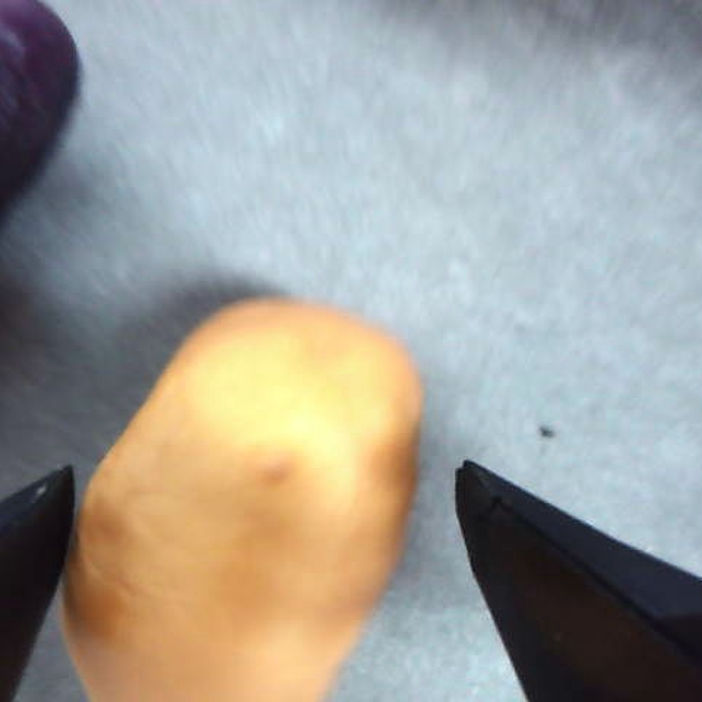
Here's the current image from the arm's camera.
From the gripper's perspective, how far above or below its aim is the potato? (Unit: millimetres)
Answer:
That's 14 millimeters up, gripper frame.
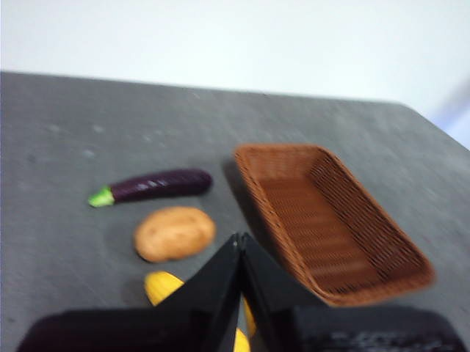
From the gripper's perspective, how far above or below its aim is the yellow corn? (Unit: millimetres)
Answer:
That's 152 millimeters down, gripper frame.
